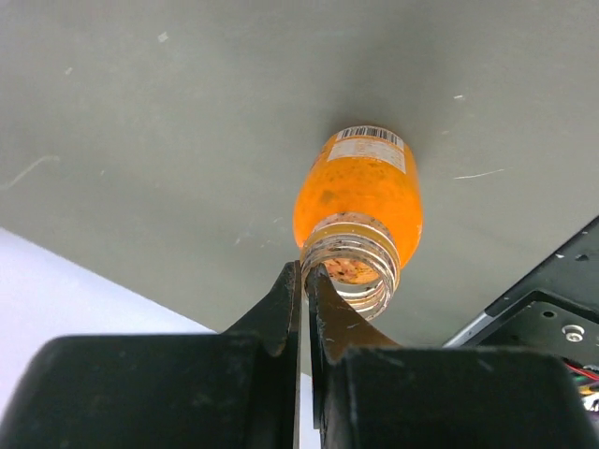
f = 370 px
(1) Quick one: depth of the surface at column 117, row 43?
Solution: Roughly 24.8 cm.
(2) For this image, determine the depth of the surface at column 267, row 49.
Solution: Roughly 21.2 cm.
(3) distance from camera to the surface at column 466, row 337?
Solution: Roughly 32.2 cm.
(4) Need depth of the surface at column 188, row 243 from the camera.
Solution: Roughly 39.4 cm.
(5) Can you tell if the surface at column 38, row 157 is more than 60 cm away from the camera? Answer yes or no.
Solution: No.
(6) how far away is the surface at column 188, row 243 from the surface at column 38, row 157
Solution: Roughly 18.5 cm.
